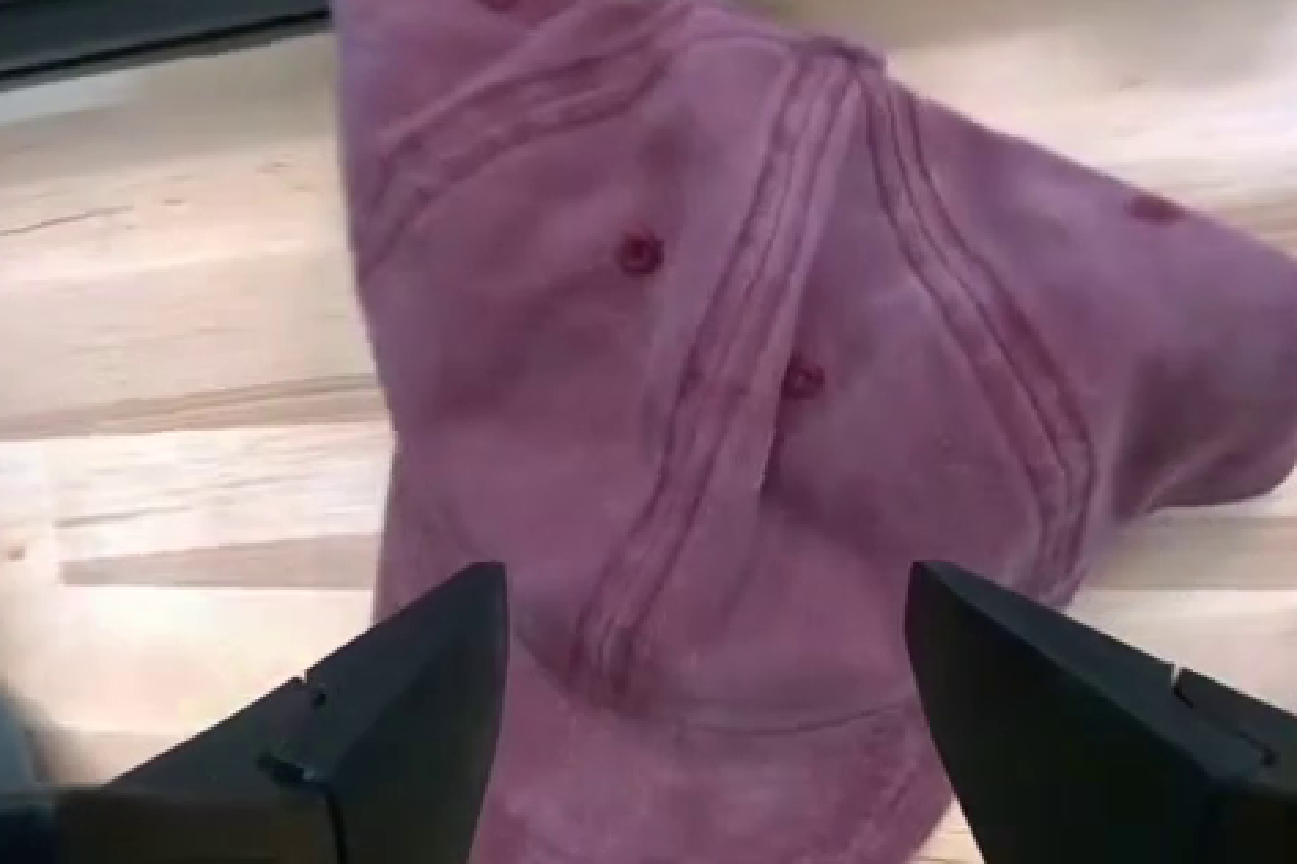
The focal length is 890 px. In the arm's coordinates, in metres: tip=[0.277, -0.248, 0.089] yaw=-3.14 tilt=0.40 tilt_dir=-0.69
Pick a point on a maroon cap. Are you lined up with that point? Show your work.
Maroon cap: pixel (813, 360)
Where the gripper would land: (790, 518)
Offset right in the picture: about 0.004 m
Offset up in the picture: about 0.028 m
Picture right, in the arm's axes = (cos(yaw), sin(yaw)) = (cos(-3.14), sin(-3.14)) = (-1.000, -0.002)
Picture up, in the arm's axes = (-sin(yaw), cos(yaw)) = (0.002, -1.000)
Move = offset right * picture right + offset up * picture up = 0.004 * (-1.000, -0.002) + 0.028 * (0.002, -1.000) = (-0.004, -0.028) m
Goal = tip + move = (0.277, -0.248) + (-0.004, -0.028) = (0.273, -0.276) m
Distance to move = sqrt((-0.004)^2 + (-0.028)^2) = 0.028 m
Lined up (within 0.02 m)? 0.028 >= 0.02, so no
